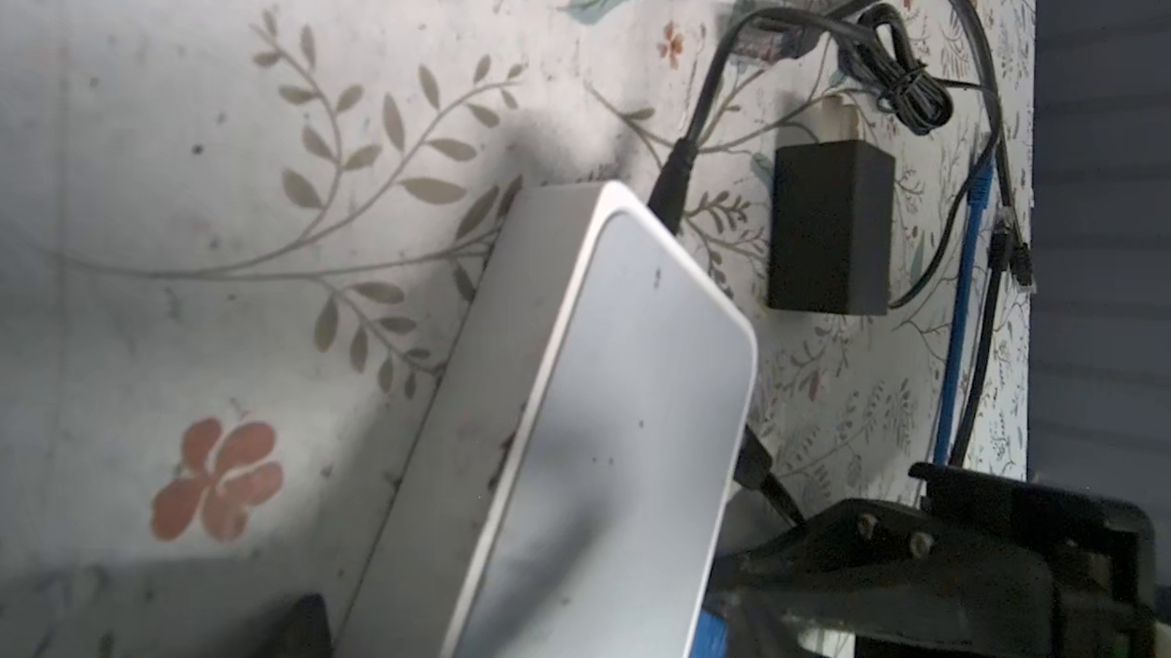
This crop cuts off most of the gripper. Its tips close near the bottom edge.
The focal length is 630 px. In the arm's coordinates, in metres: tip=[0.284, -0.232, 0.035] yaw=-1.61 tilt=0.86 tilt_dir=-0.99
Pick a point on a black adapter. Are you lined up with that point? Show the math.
Black adapter: at (831, 225)
Where the gripper would land, going straight down: (511, 631)
Error right in the picture: about 0.132 m
Error up in the picture: about 0.062 m
Picture right, in the arm's axes = (cos(yaw), sin(yaw)) = (cos(-1.61), sin(-1.61)) = (-0.039, -0.999)
Picture up, in the arm's axes = (-sin(yaw), cos(yaw)) = (0.999, -0.039)
Move = error right * picture right + error up * picture up = 0.132 * (-0.039, -0.999) + 0.062 * (0.999, -0.039) = (0.057, -0.134) m
Target = tip + move = (0.284, -0.232) + (0.057, -0.134) = (0.341, -0.366) m
Distance to move = sqrt(0.057^2 + (-0.134)^2) = 0.146 m
Lined up (within 0.02 m)? 0.146 >= 0.02, so no
